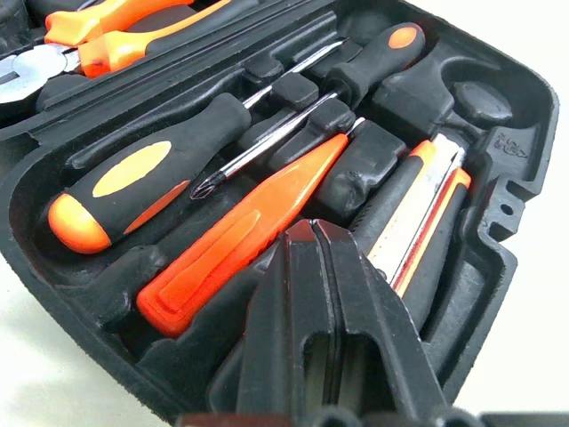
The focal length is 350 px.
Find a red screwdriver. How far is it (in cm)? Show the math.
Pixel: (241, 232)
Edges: (230, 210), (266, 246)
Span in the image = sqrt((266 - 230)^2 + (246 - 210)^2) = 51 px
Real span: about 1.7 cm
Depth = focal length * real span / span in the image = 350 * 1.7 / 51 = 11.7 cm
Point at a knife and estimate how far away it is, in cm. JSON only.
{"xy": [418, 214], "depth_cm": 12.7}
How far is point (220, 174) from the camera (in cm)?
12.5
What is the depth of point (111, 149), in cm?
12.3
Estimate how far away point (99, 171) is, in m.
0.112
